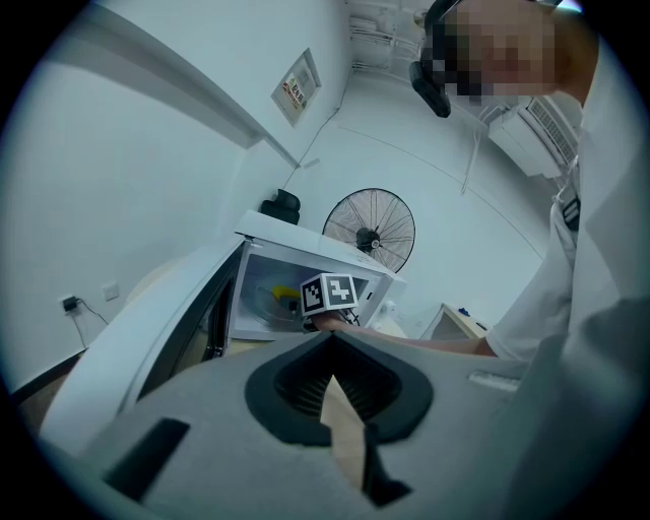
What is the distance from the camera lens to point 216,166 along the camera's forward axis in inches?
30.60

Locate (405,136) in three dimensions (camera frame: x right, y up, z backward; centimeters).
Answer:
(87.1, 135.4, -135.1)

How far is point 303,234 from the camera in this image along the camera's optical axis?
16.58 inches

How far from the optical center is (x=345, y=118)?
1415 mm

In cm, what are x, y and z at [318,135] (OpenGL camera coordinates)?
(-11.3, 138.3, -147.8)

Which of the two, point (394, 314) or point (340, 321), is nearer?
point (340, 321)

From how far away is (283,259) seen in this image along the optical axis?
262mm

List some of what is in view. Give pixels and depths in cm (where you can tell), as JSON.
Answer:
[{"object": "microwave", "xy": [305, 245]}, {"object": "corn", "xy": [281, 290], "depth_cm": 41.0}]

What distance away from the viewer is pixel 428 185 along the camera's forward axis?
1416 mm

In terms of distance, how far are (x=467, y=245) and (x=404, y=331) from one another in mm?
1332

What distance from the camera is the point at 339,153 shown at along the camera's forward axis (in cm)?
150.3

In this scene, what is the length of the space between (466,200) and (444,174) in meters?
0.410

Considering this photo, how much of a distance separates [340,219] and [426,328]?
1.803 metres

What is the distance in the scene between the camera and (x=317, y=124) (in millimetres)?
1325

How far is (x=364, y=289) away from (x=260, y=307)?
0.898ft

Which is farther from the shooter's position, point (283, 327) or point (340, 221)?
point (340, 221)

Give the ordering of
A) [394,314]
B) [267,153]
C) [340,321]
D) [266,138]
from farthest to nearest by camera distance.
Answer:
[394,314], [267,153], [266,138], [340,321]

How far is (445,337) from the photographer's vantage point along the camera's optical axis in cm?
164.7
